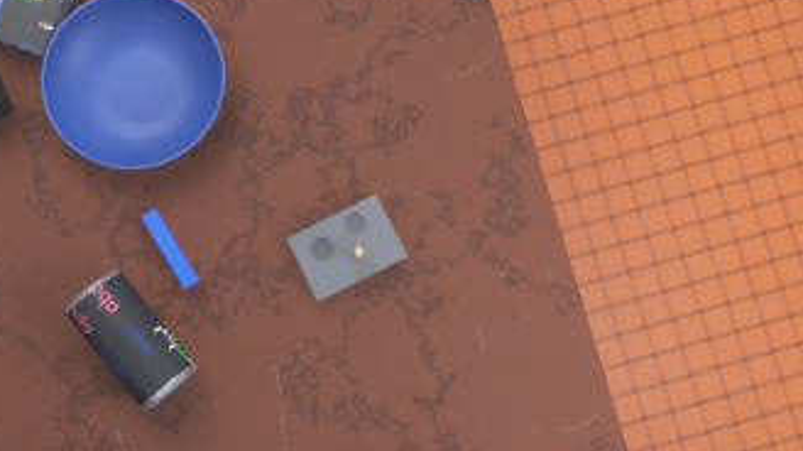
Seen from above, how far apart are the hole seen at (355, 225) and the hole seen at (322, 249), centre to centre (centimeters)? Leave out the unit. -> 4.1
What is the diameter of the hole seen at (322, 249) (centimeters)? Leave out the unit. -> 2.3
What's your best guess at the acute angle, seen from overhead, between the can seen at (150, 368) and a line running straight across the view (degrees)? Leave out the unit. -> 50
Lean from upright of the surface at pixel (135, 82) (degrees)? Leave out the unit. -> 90
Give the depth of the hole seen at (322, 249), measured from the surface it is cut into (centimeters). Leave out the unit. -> 0.8
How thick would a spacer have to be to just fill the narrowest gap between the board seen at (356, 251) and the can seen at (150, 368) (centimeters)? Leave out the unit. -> 13.1
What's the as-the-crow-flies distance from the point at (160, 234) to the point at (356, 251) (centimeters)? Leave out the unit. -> 19.7
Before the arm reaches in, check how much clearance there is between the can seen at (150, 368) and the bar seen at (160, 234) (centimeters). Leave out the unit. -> 3.7
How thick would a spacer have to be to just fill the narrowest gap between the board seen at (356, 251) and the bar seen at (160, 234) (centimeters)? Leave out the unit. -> 9.5
